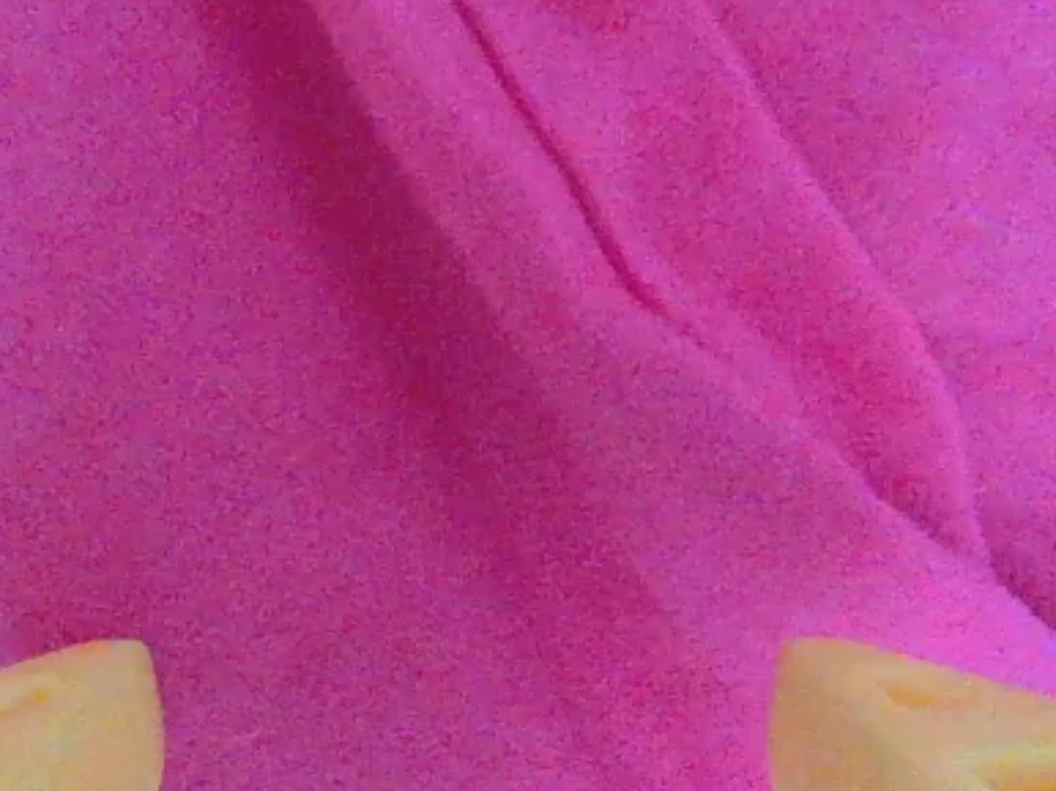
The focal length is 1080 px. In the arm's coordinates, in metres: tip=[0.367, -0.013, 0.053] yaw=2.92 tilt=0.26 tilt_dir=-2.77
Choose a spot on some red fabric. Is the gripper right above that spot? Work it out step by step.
Red fabric: pixel (460, 184)
Going straight down, the gripper lands at: (397, 512)
Gap right in the picture ~ 0.007 m
Gap up in the picture ~ 0.038 m
Picture right, in the arm's axes = (cos(yaw), sin(yaw)) = (cos(2.92), sin(2.92)) = (-0.976, 0.220)
Picture up, in the arm's axes = (-sin(yaw), cos(yaw)) = (-0.220, -0.976)
Move = gap right * picture right + gap up * picture up = 0.007 * (-0.976, 0.220) + 0.038 * (-0.220, -0.976) = (-0.015, -0.036) m
New position = tip + move = (0.367, -0.013) + (-0.015, -0.036) = (0.352, -0.049) m
Distance to move = sqrt((-0.015)**2 + (-0.036)**2) = 0.039 m
Lined up (within 0.02 m)? 0.039 >= 0.02, so no
